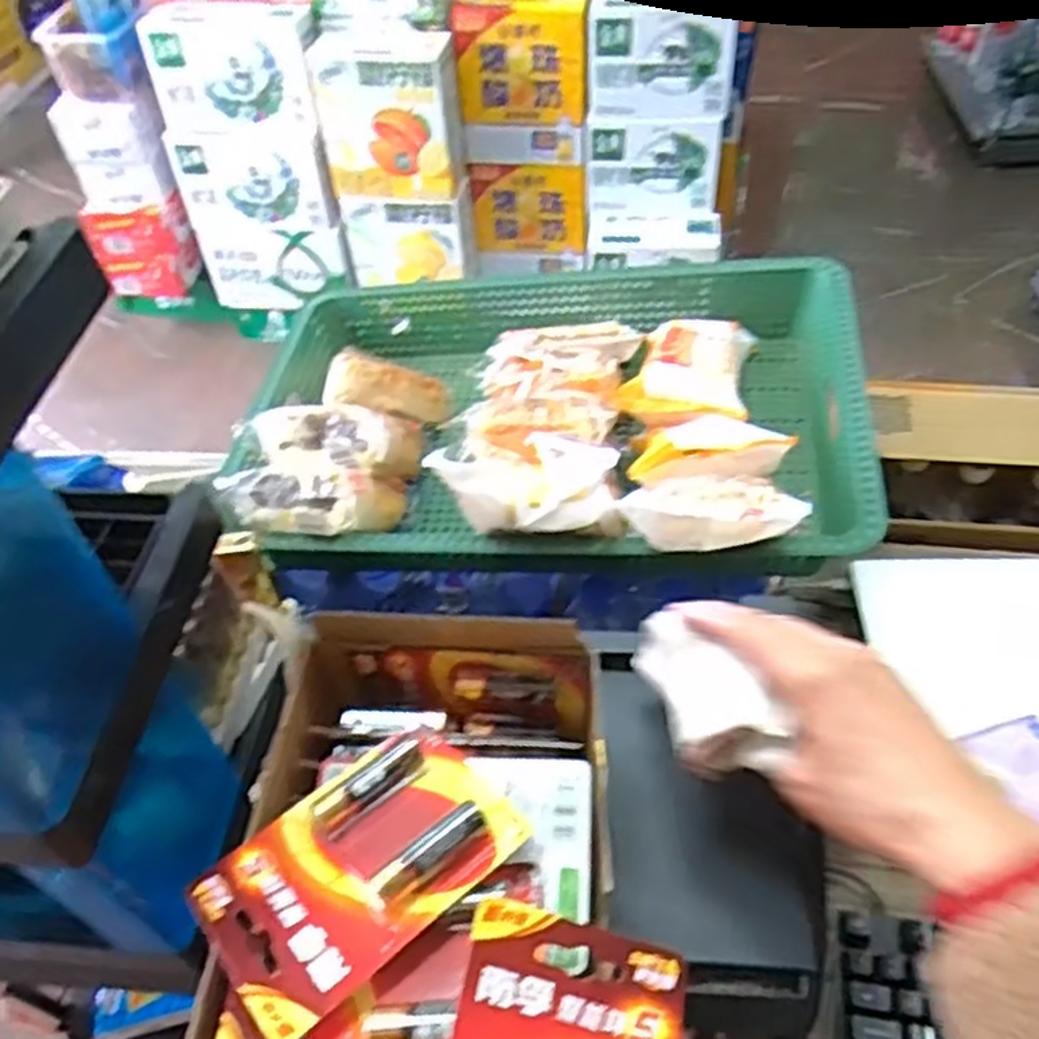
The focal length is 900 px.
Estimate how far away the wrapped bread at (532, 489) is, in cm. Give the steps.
Edge pixels: (422, 466), (617, 465)
Physical size ≈ 14.9 cm
Apparent size = sqrt((617 - 422)^2 + (466 - 465)^2) = 195 px
Distance from the camera = focal length * physical size / apparent size = 900 * 14.9 / 195 = 68.8 cm
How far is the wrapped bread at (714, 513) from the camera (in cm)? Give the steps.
Edge pixels: (620, 513), (812, 513)
Physical size ≈ 12.9 cm
Apparent size = 812 - 620 = 192 px
Distance from the camera = focal length * physical size / apparent size = 900 * 12.9 / 192 = 60.5 cm
